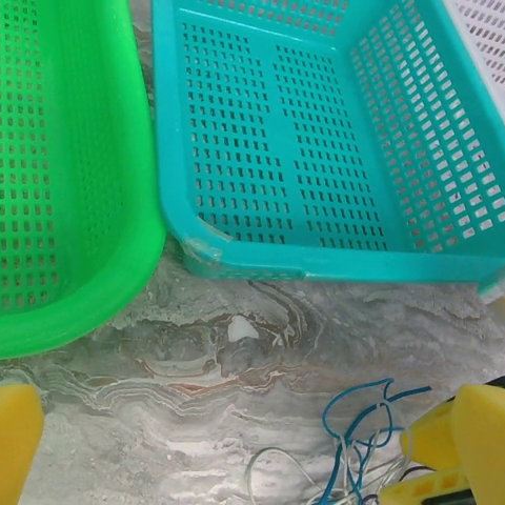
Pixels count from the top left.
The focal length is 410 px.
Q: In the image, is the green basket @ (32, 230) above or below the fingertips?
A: In the image, the green basket @ (32, 230) is above the fingertips.
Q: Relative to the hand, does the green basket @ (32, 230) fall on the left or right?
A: To center on the green basket @ (32, 230), the arm must translate left.
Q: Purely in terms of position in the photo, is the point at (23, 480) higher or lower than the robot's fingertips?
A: The point at (23, 480) is lower in the photo.
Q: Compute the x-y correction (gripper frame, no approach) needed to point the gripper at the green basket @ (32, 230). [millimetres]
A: In the gripper frame, pointing the fingers straight at the green basket @ (32, 230) calls for a shift of 131 millimetres left and 25 millimetres down.
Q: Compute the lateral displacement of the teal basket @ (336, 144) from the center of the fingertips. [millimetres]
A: Relative to the jaws, the side-to-side position of the teal basket @ (336, 144) is 86 millimetres right.
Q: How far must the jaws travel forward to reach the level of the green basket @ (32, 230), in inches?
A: To be level with the green basket @ (32, 230), the gripper must still advance 6.4 inches.
